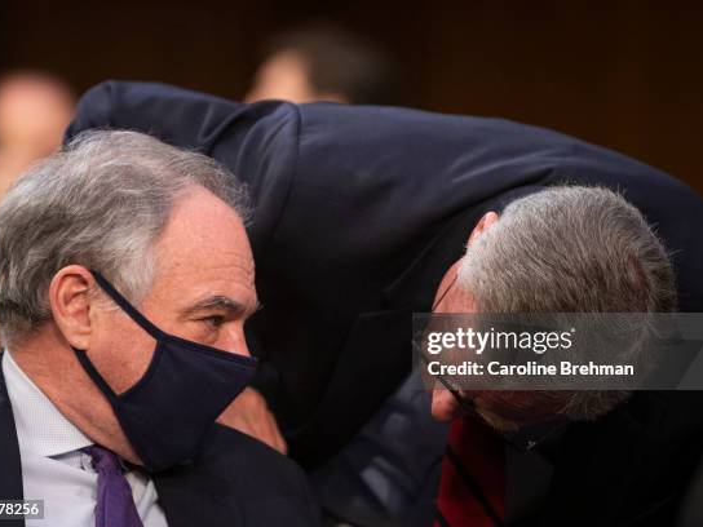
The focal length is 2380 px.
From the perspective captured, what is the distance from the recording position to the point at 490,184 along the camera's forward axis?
4.51 m

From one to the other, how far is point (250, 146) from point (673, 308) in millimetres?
1115

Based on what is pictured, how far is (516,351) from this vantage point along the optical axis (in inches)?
155

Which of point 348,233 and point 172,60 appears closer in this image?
point 348,233

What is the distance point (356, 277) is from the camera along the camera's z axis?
4.65 m

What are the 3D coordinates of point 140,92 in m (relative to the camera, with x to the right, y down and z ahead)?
(-0.46, -0.37, 5.13)

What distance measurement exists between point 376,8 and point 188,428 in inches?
304

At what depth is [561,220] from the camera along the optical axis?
12.8ft

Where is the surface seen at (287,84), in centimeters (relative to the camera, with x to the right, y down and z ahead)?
(-19, -53, 705)

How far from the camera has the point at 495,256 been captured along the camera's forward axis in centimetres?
392

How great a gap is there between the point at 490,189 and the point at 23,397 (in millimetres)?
1113

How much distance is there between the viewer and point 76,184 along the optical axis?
3.76 metres

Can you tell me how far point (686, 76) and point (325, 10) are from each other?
91.3 inches

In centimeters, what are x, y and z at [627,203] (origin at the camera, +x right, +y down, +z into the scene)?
(47, -10, 410)

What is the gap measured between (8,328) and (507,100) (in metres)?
7.11

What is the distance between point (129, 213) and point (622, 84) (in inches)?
267

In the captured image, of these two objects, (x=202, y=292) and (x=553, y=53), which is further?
(x=553, y=53)

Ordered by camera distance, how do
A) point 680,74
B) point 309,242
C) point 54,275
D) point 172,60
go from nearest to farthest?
point 54,275, point 309,242, point 680,74, point 172,60

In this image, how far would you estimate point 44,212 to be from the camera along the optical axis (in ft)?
12.2

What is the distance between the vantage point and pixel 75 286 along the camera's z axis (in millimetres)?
3692

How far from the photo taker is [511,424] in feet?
14.1

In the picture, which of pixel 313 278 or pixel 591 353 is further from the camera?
pixel 313 278

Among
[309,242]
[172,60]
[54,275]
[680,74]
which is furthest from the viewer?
[172,60]
